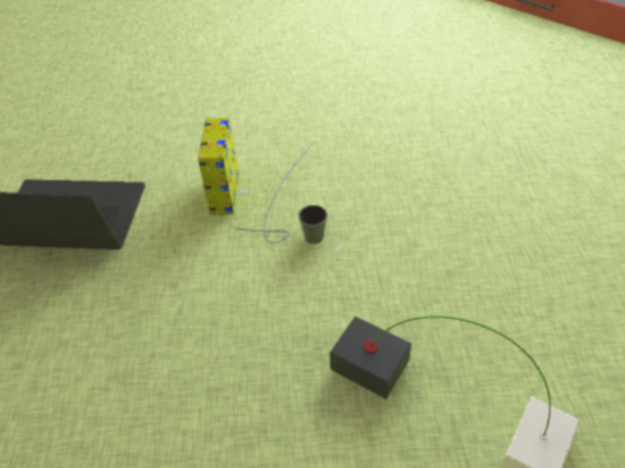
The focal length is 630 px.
Prompt: If I drew a straight line from the box seen at column 219, row 165 to the cup seen at column 313, row 217, how long would it be (m)? Answer in a sentence.
Response: Measured in 3D, the distance from the box seen at column 219, row 165 to the cup seen at column 313, row 217 is 0.26 m.

Prompt: If I drew a straight line from the laptop seen at column 53, row 213 to the point at column 368, row 123, how long would it be (m)? Answer in a sentence.
Response: Measured in 3D, the distance from the laptop seen at column 53, row 213 to the point at column 368, row 123 is 0.90 m.

Prompt: If I drew a straight line from the point at column 558, row 368 to the point at column 236, row 118, how long would it be (m)? Answer in a sentence.
Response: Measured in 3D, the distance from the point at column 558, row 368 to the point at column 236, row 118 is 1.11 m.

Prompt: If I drew a straight line from the point at column 61, row 181 to the point at column 313, row 220, how long would it be (m)? Answer in a sentence.
Response: Measured in 3D, the distance from the point at column 61, row 181 to the point at column 313, row 220 is 0.72 m.

Prompt: If I drew a straight line from the point at column 99, row 235 to the point at column 97, row 181, how long would it be (m)? Answer in a sentence.
Response: Measured in 3D, the distance from the point at column 99, row 235 to the point at column 97, row 181 is 0.26 m.

Prompt: How far into the scene is the cup seen at column 313, row 217, counting from the camera (m)? Answer in a sentence.
Response: The camera sees the cup seen at column 313, row 217 at a depth of 1.54 m.

Prompt: Between the point at column 368, row 123 and the point at column 99, row 235, what's closest to the camera? Answer in a sentence.
Response: In this photo, of the point at column 368, row 123 and the point at column 99, row 235, the one closer to the camera is the point at column 99, row 235.

Prompt: Need depth of the laptop seen at column 53, row 213 from the camera. (Unit: m) Answer in a sentence.
Response: The range from the camera to the laptop seen at column 53, row 213 is 1.42 m.

